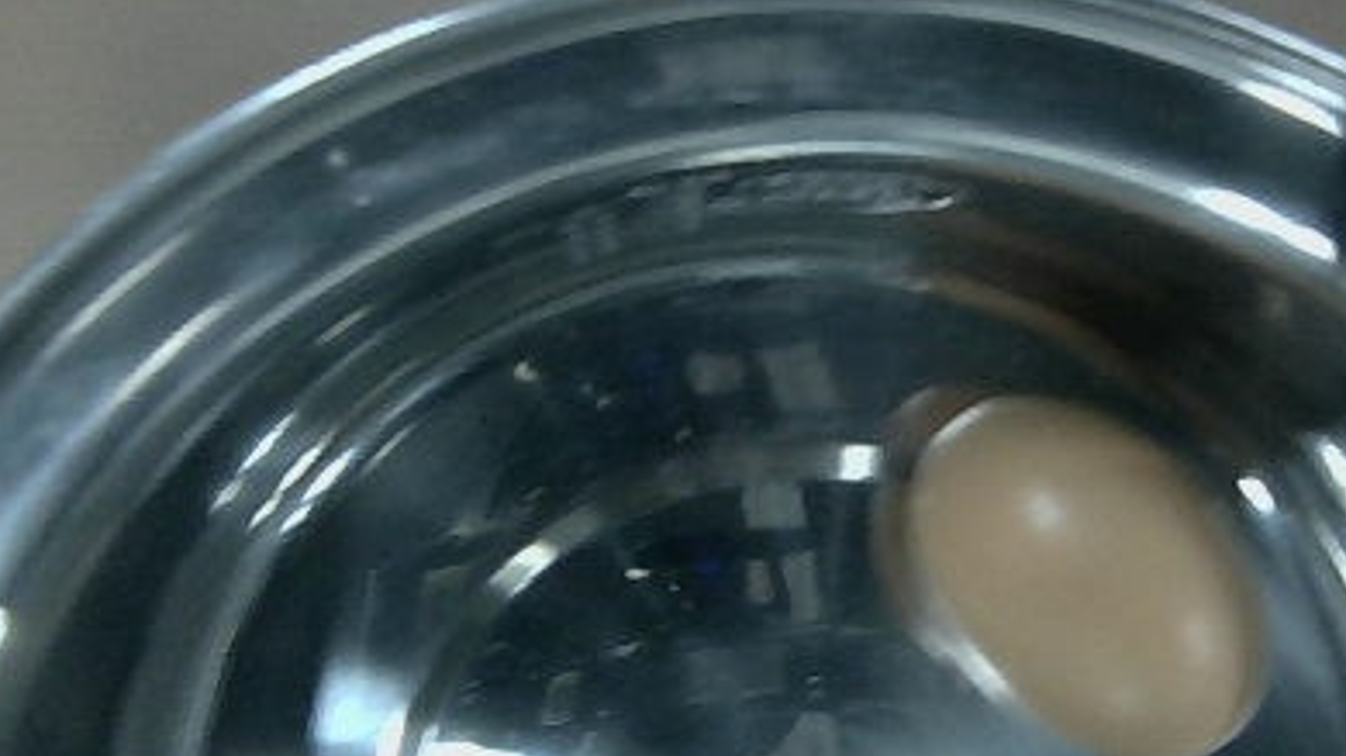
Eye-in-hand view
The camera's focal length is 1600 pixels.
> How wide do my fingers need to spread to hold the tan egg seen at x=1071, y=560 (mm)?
Something like 60 millimetres.
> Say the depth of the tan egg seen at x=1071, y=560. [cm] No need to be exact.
I'd estimate 23 centimetres.
